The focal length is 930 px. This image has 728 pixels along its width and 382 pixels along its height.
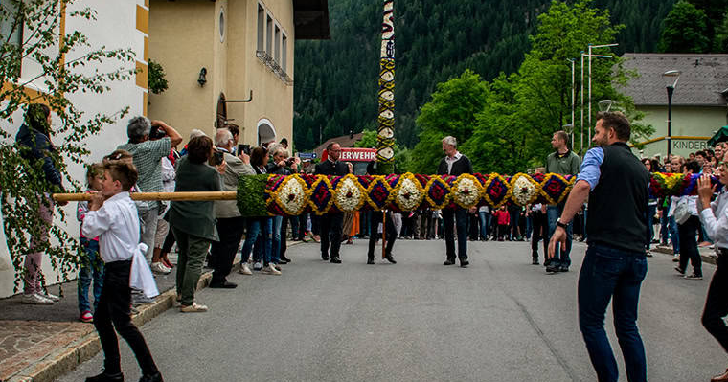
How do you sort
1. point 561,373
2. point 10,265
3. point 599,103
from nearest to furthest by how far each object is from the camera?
point 10,265
point 561,373
point 599,103

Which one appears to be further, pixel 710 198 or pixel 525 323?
pixel 525 323

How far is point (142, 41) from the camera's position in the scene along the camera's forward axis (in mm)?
14789

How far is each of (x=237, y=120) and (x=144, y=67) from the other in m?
10.5

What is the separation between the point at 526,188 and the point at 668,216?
13093 millimetres

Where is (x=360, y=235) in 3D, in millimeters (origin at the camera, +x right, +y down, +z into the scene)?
(-104, 1364, 28399)

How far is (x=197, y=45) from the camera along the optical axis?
23.5 m

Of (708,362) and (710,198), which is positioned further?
(708,362)

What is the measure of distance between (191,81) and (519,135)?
121 feet

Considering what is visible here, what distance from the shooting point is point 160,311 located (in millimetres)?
10008

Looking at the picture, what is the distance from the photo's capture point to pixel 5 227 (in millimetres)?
7222

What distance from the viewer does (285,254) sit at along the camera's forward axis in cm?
1769

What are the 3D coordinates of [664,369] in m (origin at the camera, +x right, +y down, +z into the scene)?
(2.35, 1.39, 7.41)

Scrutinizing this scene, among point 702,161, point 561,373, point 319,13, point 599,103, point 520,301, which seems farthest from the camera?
point 599,103

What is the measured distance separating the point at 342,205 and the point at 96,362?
254 cm

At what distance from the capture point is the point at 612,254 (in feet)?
19.2

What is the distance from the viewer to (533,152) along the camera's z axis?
189 feet

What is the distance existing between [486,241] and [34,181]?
64.8 ft

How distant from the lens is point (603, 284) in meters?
5.87

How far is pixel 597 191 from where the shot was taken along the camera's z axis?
5939 mm

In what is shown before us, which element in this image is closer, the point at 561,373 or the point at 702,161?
the point at 561,373

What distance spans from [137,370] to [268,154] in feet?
27.0

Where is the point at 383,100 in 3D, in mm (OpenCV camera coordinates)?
(439, -2039, 20776)
